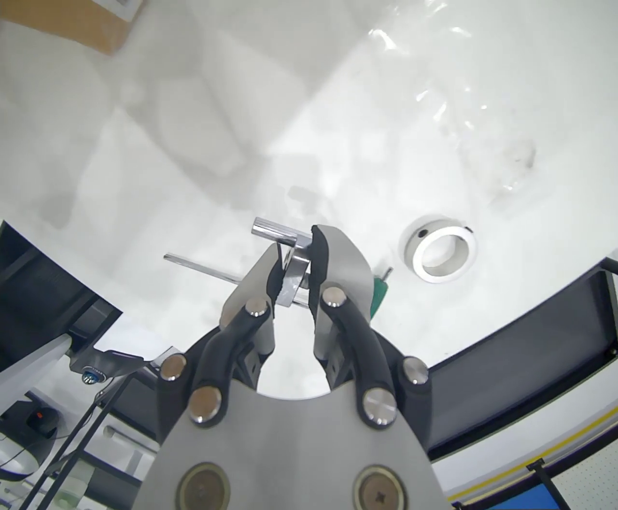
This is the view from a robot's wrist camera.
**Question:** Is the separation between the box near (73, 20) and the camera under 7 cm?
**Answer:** No

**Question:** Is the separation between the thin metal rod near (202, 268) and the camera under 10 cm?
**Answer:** No

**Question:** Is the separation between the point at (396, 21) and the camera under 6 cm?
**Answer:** No

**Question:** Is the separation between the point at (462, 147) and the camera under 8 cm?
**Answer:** No

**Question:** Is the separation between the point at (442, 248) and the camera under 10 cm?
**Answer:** No

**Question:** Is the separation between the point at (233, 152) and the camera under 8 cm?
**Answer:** No

